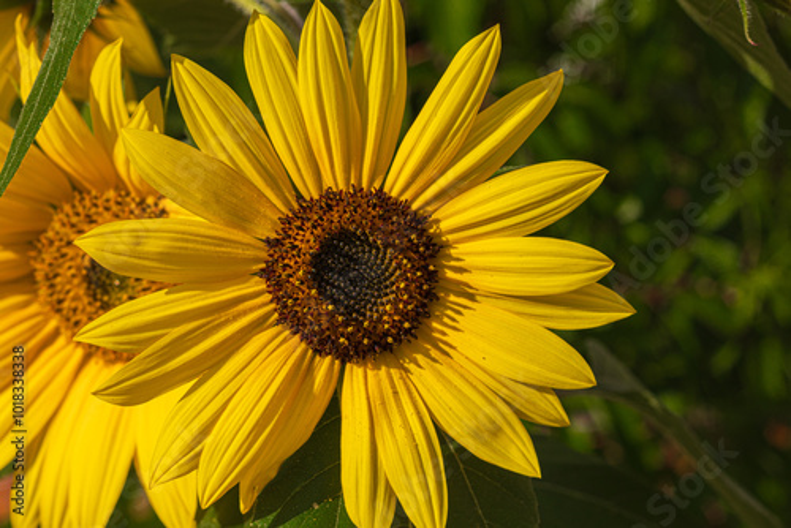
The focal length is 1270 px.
1. Tell me the distance from the viewpoint to the flower disk florets at x=351, y=272.
1: 32.5 cm
2: 66.0 cm
1
2. How far away from the viewer does the sunflower petal at x=173, y=250 sit?
1: 29.0 cm
2: 46.3 cm
3: 74.0 cm
4: 18.2 cm
1
3. How far back from the lens is the yellow petal at x=166, y=313?
1: 50.6 cm
2: 29.2 cm
2
4. Is distance camera to the spot at pixel x=592, y=299 smaller than 40 cm?
1: No
2: Yes
2
5. What is the true 3D distance from the flower disk florets at x=351, y=272 to the sunflower petal at x=173, y=250?
1: 2.8 cm
2: 5.3 cm
2
